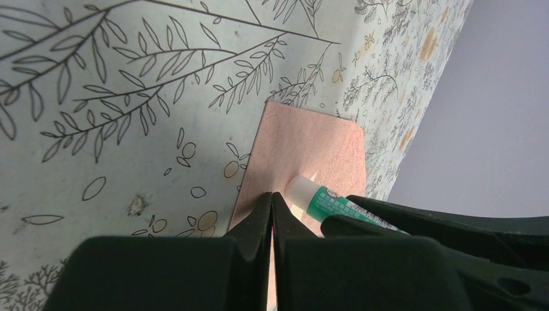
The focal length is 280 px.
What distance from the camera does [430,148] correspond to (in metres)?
0.608

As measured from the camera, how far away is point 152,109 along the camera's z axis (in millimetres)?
77

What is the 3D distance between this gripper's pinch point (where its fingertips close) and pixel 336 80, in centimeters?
7.7

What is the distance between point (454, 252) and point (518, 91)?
22.87 inches

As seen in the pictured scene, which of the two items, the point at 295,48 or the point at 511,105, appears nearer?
the point at 295,48

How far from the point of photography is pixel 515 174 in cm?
53.6

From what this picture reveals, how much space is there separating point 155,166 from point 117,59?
0.033m

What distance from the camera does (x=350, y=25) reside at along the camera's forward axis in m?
0.152

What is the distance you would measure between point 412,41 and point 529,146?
438mm

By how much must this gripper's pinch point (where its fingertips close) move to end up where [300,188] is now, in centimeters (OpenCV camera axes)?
(1.7, -0.1, 1.2)

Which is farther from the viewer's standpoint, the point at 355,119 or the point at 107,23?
the point at 355,119

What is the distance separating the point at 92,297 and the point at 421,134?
68.1 centimetres

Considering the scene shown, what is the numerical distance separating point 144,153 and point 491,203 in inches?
26.98

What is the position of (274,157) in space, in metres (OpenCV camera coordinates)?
(-0.001, 0.000, 0.141)

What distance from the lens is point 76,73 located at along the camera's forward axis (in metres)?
0.060

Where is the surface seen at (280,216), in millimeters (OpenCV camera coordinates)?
(2, 22, 104)

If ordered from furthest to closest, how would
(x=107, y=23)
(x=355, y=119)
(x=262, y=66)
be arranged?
(x=355, y=119) → (x=262, y=66) → (x=107, y=23)

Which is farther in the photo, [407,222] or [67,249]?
[407,222]

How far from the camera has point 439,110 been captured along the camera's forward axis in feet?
1.935

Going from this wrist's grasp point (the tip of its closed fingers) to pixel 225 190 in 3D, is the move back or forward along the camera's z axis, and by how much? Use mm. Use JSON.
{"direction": "back", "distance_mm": 29}

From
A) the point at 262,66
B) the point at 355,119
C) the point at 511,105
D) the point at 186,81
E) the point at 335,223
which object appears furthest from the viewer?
the point at 511,105

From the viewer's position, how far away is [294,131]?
14.7 cm

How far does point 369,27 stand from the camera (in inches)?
6.82

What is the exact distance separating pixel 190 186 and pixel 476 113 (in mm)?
639

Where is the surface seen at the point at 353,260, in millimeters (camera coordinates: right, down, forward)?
(9, 12, 34)

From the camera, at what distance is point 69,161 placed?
6.5cm

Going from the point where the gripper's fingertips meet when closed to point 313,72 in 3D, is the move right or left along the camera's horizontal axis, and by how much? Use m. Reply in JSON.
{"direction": "right", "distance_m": 0.021}
